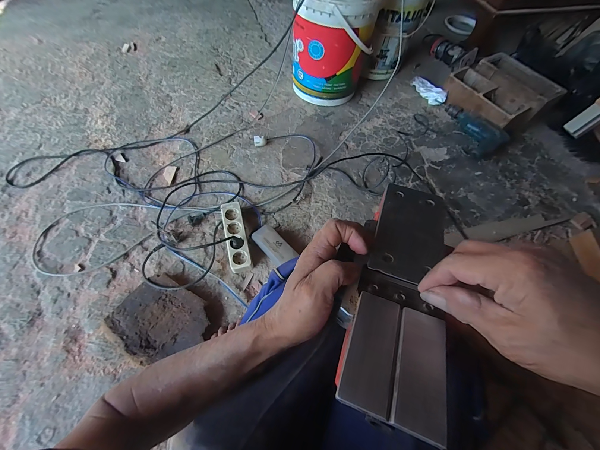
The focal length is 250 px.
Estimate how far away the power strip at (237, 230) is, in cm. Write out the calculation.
Opposite edges: (229, 202), (242, 272)
Actual span ≈ 20.0 cm
Span in pixels = √((242 - 229)² + (272 - 202)²) = 71 px
Depth = focal length × actual span / span in pixels = 250 × 20.0 / 71 = 70.4 cm
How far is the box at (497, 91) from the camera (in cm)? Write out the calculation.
Opposite edges: (443, 86), (565, 92)
Actual span ≈ 49.1 cm
Span in pixels = √((565 - 443)² + (92 - 86)²) = 122 px
Depth = focal length × actual span / span in pixels = 250 × 49.1 / 122 = 100.6 cm
